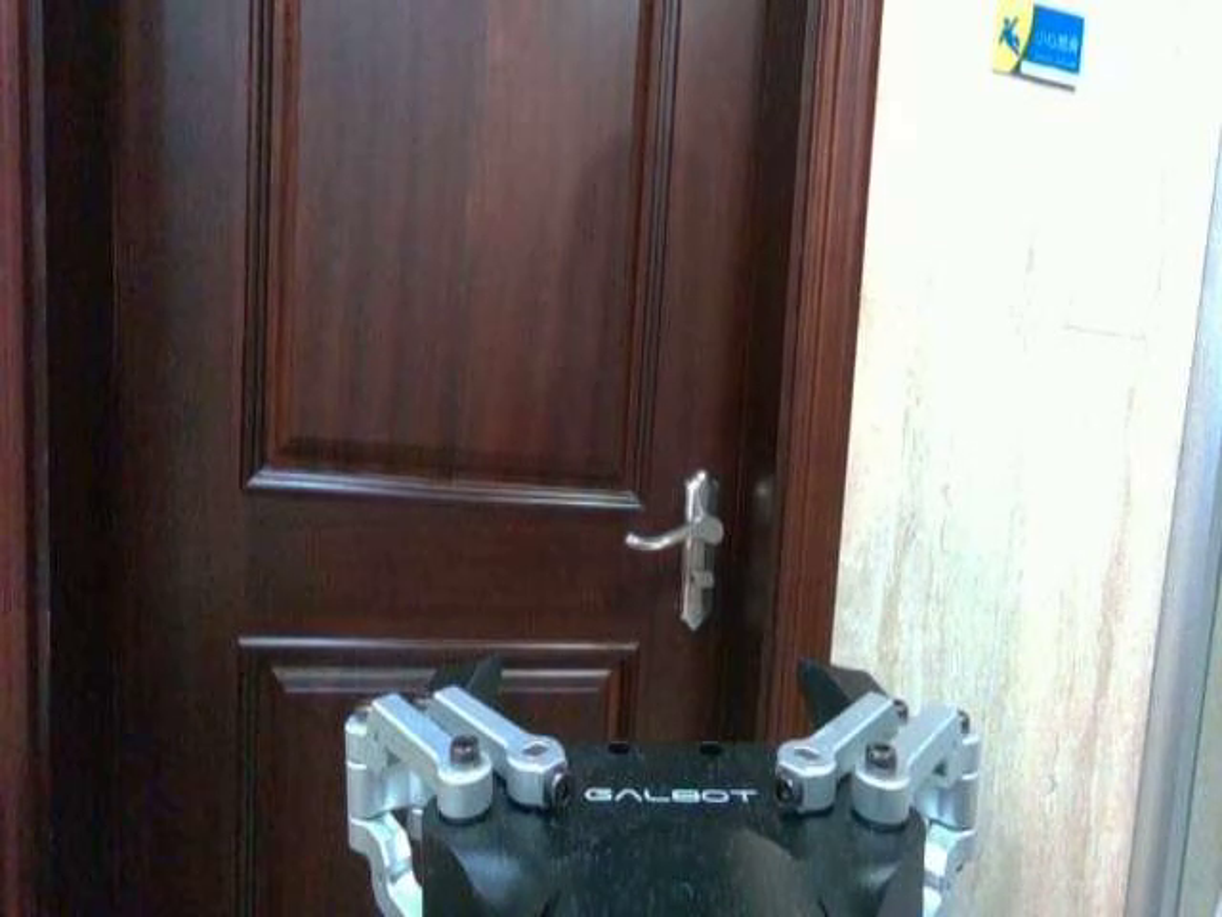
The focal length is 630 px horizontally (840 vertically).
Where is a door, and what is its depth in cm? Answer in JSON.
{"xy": [459, 381], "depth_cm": 75.5}
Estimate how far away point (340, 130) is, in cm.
71.3
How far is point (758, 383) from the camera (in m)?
0.778
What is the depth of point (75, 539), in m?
0.621
